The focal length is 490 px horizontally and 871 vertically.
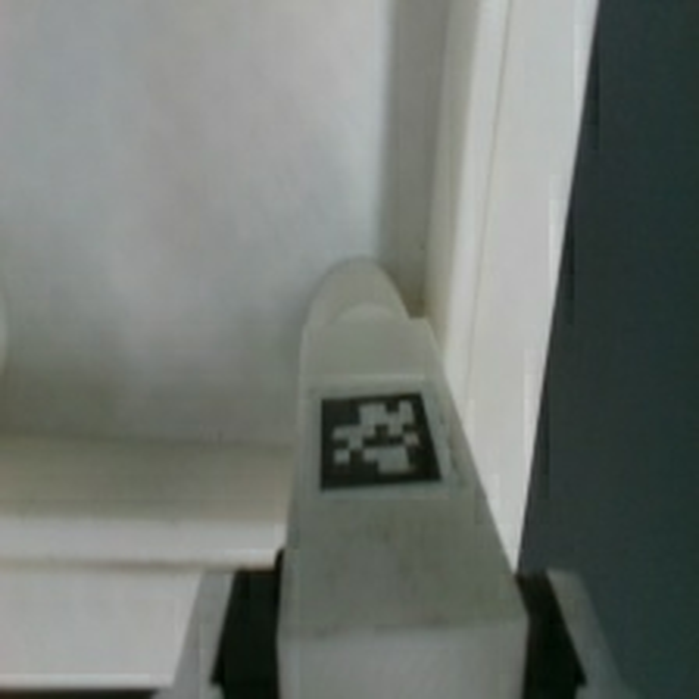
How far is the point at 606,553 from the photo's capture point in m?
0.180

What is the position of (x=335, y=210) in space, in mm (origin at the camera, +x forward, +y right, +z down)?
(143, -6, -22)

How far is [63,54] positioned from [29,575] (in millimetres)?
76

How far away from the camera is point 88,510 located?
0.126 m

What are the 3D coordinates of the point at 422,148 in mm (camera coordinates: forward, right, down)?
(143, 20, -32)

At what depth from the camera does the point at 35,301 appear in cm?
13.8

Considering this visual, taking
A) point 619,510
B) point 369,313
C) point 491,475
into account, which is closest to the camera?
point 369,313

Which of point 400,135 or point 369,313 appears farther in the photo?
point 400,135

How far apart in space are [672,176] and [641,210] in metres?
0.011

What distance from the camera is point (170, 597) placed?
130mm

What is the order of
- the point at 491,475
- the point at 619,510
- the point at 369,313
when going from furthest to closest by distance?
1. the point at 619,510
2. the point at 491,475
3. the point at 369,313

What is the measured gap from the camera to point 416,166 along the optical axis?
0.143 meters

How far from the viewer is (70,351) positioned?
142mm

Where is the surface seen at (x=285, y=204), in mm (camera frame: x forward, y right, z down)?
(141, -20, -23)

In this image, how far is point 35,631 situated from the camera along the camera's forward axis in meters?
0.127

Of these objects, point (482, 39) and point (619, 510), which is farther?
point (619, 510)

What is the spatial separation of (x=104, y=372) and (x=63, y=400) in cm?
1.3

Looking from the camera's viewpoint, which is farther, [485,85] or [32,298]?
[32,298]

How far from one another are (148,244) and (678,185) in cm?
16.2

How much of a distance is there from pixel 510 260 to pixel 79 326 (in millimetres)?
119

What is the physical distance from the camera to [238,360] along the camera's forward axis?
14.8 cm

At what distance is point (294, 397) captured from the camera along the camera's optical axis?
15.2 cm

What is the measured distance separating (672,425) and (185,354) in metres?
0.164
